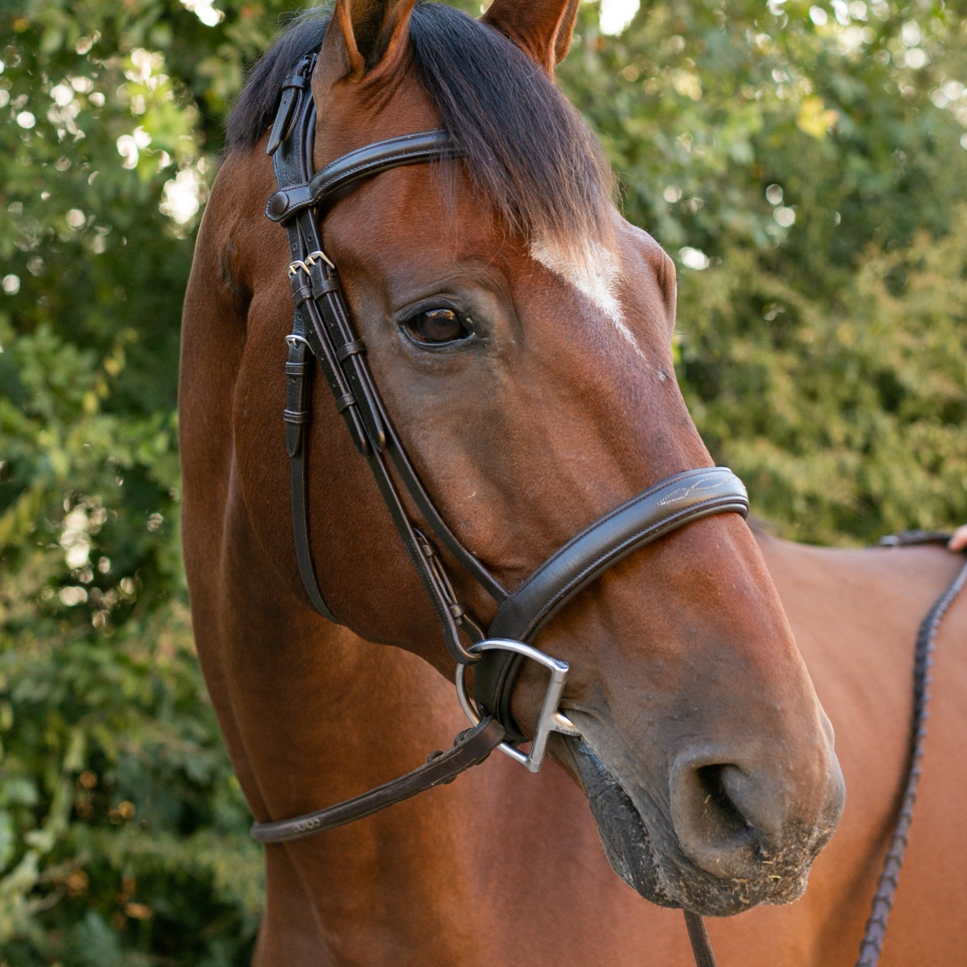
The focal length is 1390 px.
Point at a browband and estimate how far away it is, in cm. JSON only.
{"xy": [362, 170], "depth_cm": 102.5}
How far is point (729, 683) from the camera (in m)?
0.888
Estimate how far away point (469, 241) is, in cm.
97.7
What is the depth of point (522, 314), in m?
0.965
